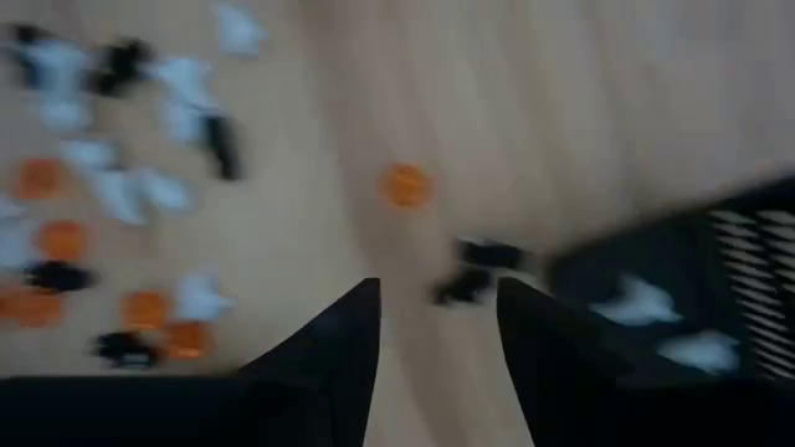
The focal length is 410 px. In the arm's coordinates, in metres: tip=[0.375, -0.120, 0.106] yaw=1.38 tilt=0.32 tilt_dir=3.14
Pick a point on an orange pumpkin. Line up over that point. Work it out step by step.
Orange pumpkin: pixel (406, 184)
Spot straight below the gripper: (432, 250)
Gap right in the picture ≈ -0.014 m
Gap up in the picture ≈ 0.035 m
Picture right, in the arm's axes = (cos(yaw), sin(yaw)) = (cos(1.38), sin(1.38)) = (0.190, 0.982)
Picture up, in the arm's axes = (-sin(yaw), cos(yaw)) = (-0.982, 0.190)
Move = gap right · picture right + gap up · picture up = -0.014 · (0.190, 0.982) + 0.035 · (-0.982, 0.190) = (-0.037, -0.007) m
Target = tip + move = (0.375, -0.120) + (-0.037, -0.007) = (0.338, -0.127) m
Distance to move = √((-0.037)² + (-0.007)²) = 0.038 m
Lined up to begin with (within 0.02 m)? 0.038 ≥ 0.02, so no
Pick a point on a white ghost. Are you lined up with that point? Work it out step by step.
White ghost: pixel (641, 308)
Spot straight below the gripper: (432, 250)
Gap right in the picture ≈ 0.111 m
Gap up in the picture ≈ -0.030 m
Picture right, in the arm's axes = (cos(yaw), sin(yaw)) = (cos(1.38), sin(1.38)) = (0.190, 0.982)
Picture up, in the arm's axes = (-sin(yaw), cos(yaw)) = (-0.982, 0.190)
Move = gap right · picture right + gap up · picture up = 0.111 · (0.190, 0.982) + (-0.030) · (-0.982, 0.190) = (0.051, 0.103) m
Target = tip + move = (0.375, -0.120) + (0.051, 0.103) = (0.426, -0.017) m
Distance to move = √(0.051² + 0.103²) = 0.115 m
Lined up (within 0.02 m)? 0.115 ≥ 0.02, so no
